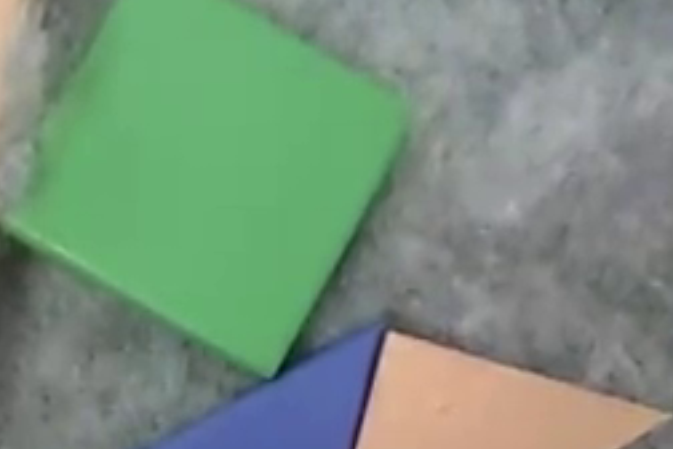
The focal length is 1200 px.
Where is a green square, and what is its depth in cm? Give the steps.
Location: (214, 153)
Opposite edges: (67, 84), (346, 243)
Size in the image = √((346 − 67)² + (243 − 84)²) = 321 px
True size ≈ 3.6 cm
Depth = focal length × true size / size in the image = 1200 × 3.6 / 321 = 13.5 cm
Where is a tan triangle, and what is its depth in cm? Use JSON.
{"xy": [468, 436], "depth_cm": 13.9}
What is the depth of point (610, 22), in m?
0.15
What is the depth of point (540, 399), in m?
0.14
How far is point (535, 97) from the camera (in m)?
0.15
